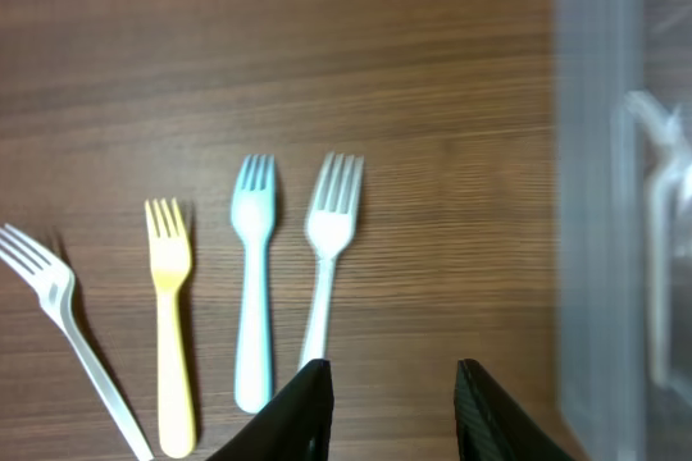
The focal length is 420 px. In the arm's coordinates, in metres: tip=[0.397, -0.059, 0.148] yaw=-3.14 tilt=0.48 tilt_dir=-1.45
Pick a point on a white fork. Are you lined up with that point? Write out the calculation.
White fork: at (336, 199)
Going straight down, the gripper lands at: (411, 292)
Gap right in the image ≈ -0.046 m
Gap up in the image ≈ 0.056 m
Image right, in the arm's axes = (cos(yaw), sin(yaw)) = (cos(-3.14), sin(-3.14)) = (-1.000, -0.002)
Image up, in the arm's axes = (-sin(yaw), cos(yaw)) = (0.002, -1.000)
Move = gap right × image right + gap up × image up = -0.046 × (-1.000, -0.002) + 0.056 × (0.002, -1.000) = (0.046, -0.056) m
Target = tip + move = (0.397, -0.059) + (0.046, -0.056) = (0.443, -0.115) m
Length of the move = √(0.046² + (-0.056)²) = 0.072 m
Lined up (within 0.02 m)? 0.072 ≥ 0.02, so no
